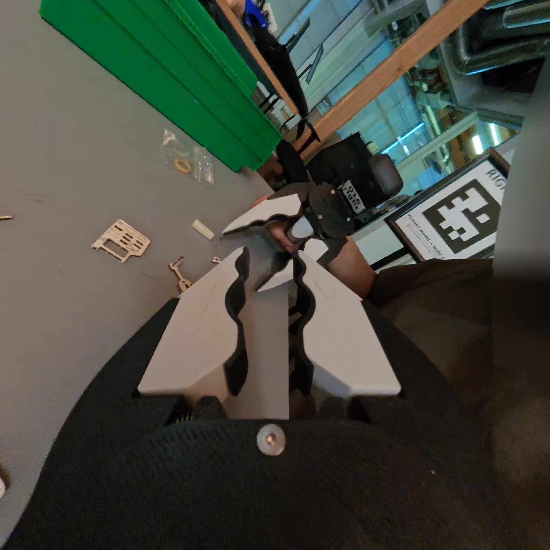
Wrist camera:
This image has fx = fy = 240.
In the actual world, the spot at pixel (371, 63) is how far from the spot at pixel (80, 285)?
6363 mm
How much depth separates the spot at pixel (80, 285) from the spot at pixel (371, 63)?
4491 mm
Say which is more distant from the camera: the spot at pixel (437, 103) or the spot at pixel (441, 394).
The spot at pixel (437, 103)
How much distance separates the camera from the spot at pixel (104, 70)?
279 mm
